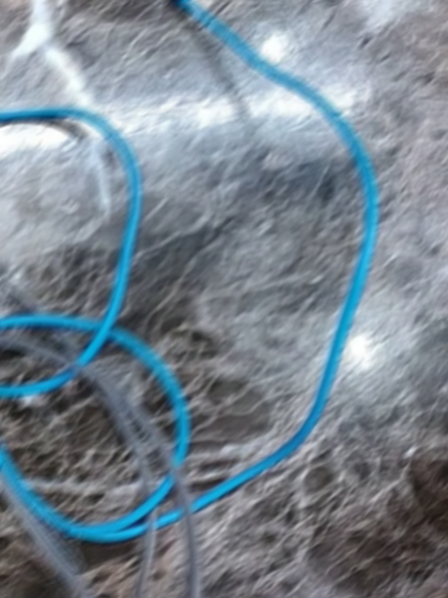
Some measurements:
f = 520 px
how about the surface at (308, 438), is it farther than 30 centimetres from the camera No
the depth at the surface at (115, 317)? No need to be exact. Around 10 centimetres
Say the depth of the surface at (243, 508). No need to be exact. Around 10 centimetres
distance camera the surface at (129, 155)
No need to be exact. Around 11 centimetres
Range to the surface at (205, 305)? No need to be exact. Around 11 centimetres
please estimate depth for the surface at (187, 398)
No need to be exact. Around 10 centimetres
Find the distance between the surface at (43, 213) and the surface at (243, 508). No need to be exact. Around 7 centimetres
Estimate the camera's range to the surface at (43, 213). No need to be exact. Around 10 centimetres
